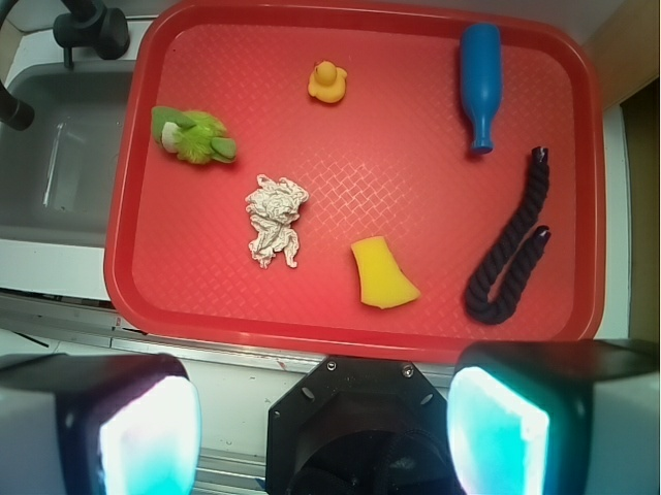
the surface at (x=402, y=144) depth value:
29.2 cm
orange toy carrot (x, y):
not in this picture
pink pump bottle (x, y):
not found
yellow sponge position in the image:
(x=381, y=274)
